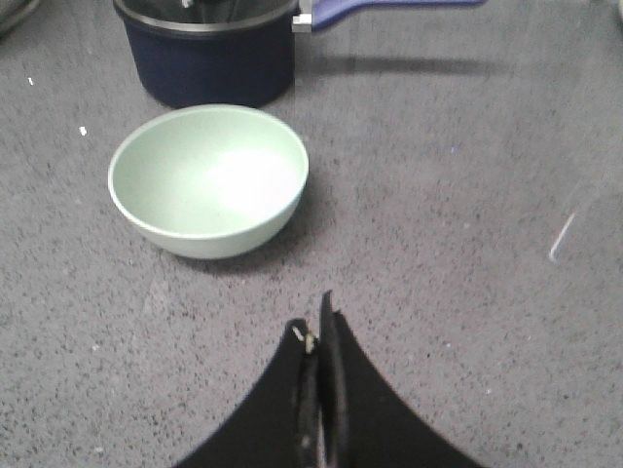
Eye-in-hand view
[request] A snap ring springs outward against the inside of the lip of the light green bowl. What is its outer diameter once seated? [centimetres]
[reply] 13 cm.
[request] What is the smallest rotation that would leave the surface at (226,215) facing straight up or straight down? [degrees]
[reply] 4 deg.
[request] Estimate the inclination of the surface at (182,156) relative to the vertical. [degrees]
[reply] 23 deg.
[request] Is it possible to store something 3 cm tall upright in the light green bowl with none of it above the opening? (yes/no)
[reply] Yes.
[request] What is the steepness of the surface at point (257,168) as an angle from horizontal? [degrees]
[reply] 53 deg.
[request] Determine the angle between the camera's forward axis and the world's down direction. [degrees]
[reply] 40 deg.
